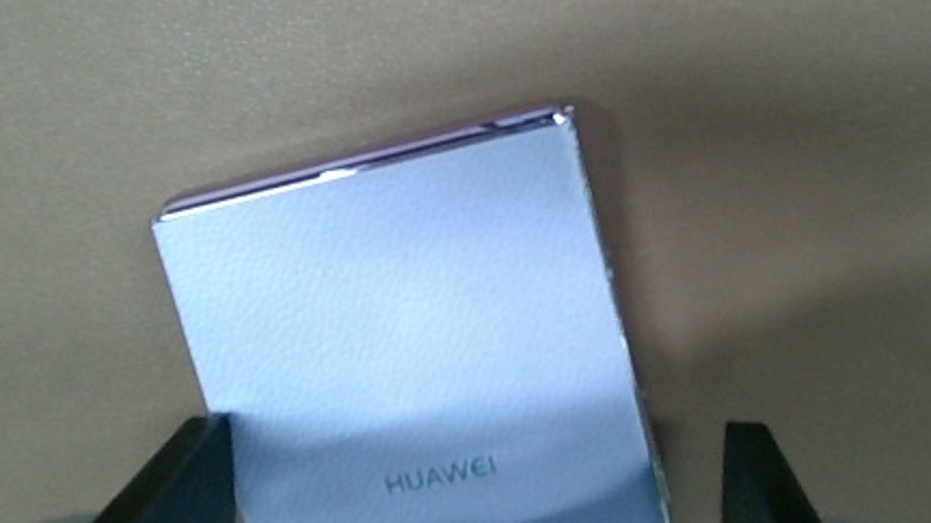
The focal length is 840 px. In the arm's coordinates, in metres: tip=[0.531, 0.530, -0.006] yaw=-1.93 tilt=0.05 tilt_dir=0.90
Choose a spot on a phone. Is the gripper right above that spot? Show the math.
Phone: pixel (417, 374)
Spot straight below the gripper: (486, 443)
Gap right in the picture ≈ -0.011 m
Gap up in the picture ≈ 0.020 m
Picture right, in the arm's axes = (cos(yaw), sin(yaw)) = (cos(-1.93), sin(-1.93)) = (-0.352, -0.936)
Picture up, in the arm's axes = (-sin(yaw), cos(yaw)) = (0.936, -0.352)
Move = gap right * picture right + gap up * picture up = -0.011 * (-0.352, -0.936) + 0.020 * (0.936, -0.352) = (0.023, 0.003) m
Target = tip + move = (0.531, 0.530) + (0.023, 0.003) = (0.554, 0.533) m
Distance to move = sqrt(0.023^2 + 0.003^2) = 0.023 m
Lined up (within 0.02 m)? 0.023 >= 0.02, so no
